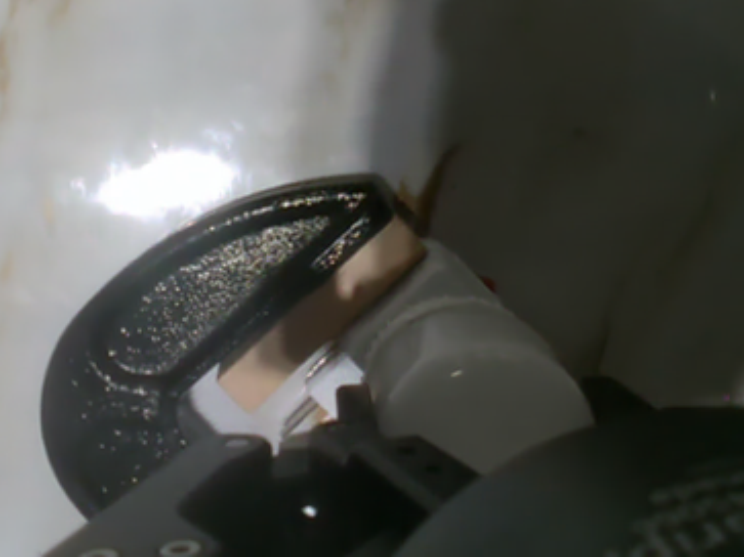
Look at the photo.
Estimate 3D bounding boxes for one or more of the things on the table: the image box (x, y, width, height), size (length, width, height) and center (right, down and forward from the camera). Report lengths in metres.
black speckled oval tray: [41, 174, 363, 342], [0.138, 0.052, 0.019], [-0.056, 0.011, 0.293] m

